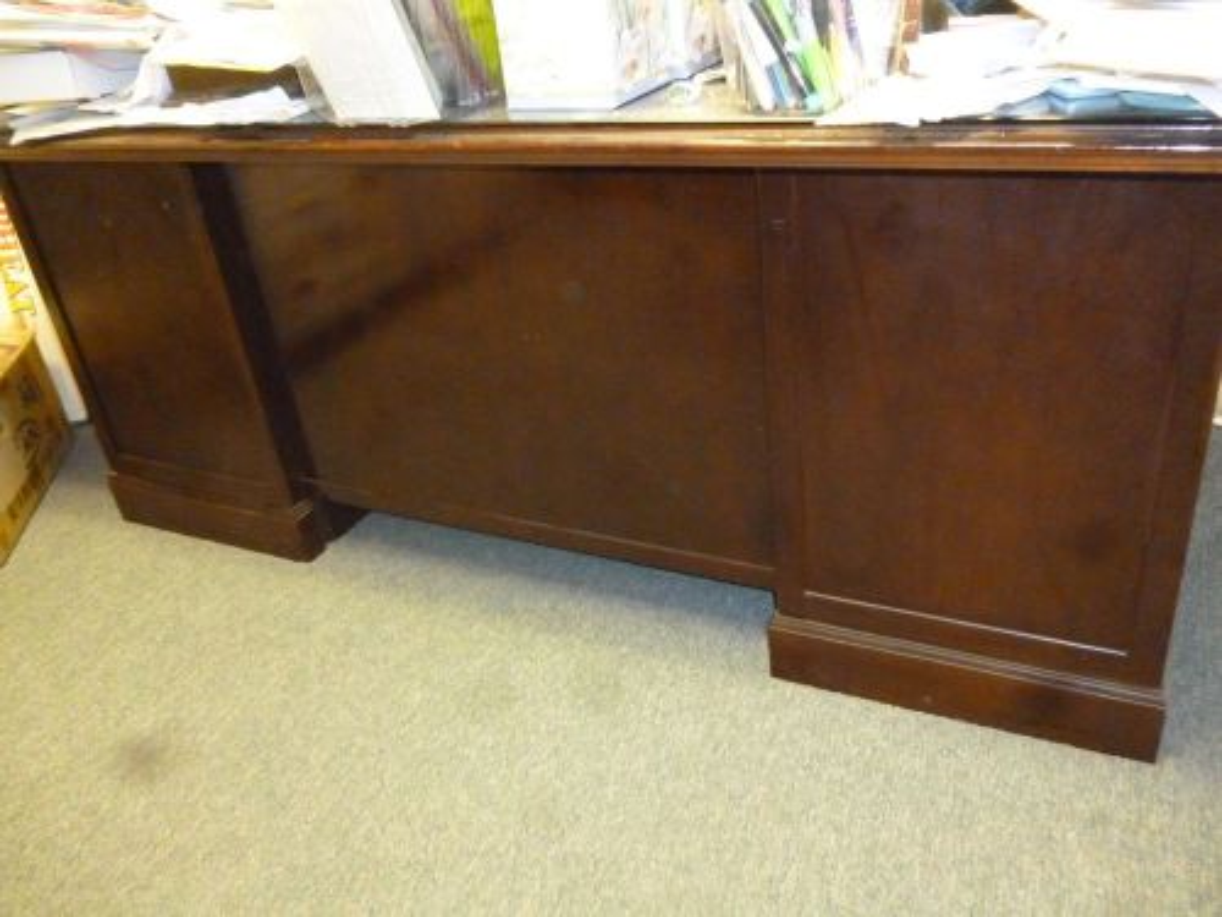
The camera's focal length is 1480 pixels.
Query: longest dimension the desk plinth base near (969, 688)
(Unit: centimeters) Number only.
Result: 47
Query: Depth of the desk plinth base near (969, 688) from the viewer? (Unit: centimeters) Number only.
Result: 174
